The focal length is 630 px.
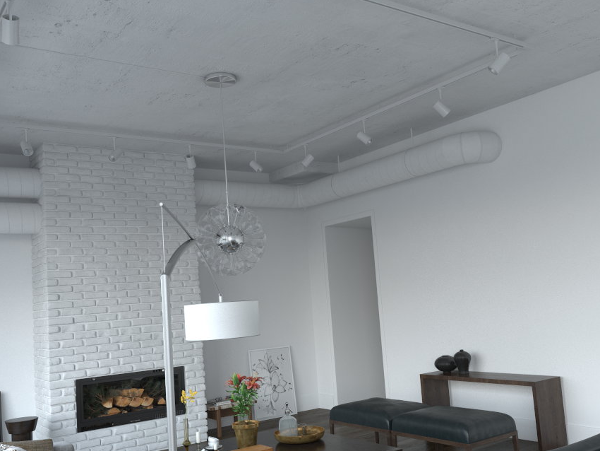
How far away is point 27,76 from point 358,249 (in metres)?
5.24

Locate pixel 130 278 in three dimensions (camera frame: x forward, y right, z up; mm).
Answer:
(6636, -1799, -558)

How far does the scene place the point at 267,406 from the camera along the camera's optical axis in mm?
7942

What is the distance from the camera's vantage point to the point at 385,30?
168 inches

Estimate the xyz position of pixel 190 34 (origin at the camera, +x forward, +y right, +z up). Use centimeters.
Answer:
(413, -72, 125)

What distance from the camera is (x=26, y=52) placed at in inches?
166

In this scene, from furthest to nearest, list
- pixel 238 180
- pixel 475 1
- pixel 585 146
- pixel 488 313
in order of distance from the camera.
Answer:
1. pixel 238 180
2. pixel 488 313
3. pixel 585 146
4. pixel 475 1

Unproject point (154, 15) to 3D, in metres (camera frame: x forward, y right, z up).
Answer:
(3.83, -0.88, 1.27)

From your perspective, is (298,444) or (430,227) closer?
(298,444)

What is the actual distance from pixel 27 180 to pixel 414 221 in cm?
414

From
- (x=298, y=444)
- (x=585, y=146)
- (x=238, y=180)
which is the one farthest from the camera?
(x=238, y=180)

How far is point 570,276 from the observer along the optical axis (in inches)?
219

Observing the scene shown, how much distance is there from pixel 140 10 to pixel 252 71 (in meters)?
1.23

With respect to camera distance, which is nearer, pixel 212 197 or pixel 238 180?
pixel 212 197

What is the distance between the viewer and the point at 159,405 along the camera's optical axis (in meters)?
6.64

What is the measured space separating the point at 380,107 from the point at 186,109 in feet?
5.96

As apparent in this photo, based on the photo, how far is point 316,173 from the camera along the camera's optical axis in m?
8.14

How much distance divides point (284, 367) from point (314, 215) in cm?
210

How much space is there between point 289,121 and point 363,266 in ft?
10.4

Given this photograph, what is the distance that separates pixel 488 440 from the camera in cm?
469

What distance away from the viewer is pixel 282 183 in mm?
8641

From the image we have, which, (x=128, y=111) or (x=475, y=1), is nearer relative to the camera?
(x=475, y=1)

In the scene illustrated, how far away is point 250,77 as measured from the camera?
4959mm
